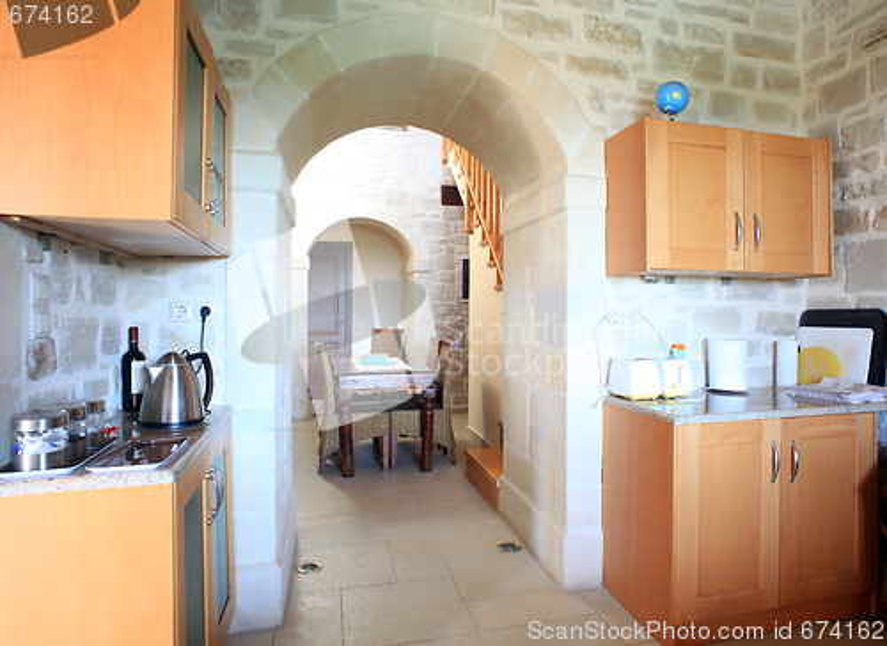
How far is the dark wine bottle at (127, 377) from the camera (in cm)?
200.0
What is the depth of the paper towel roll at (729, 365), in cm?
256.4
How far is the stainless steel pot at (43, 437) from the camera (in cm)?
125.0
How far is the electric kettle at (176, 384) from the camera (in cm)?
173.4
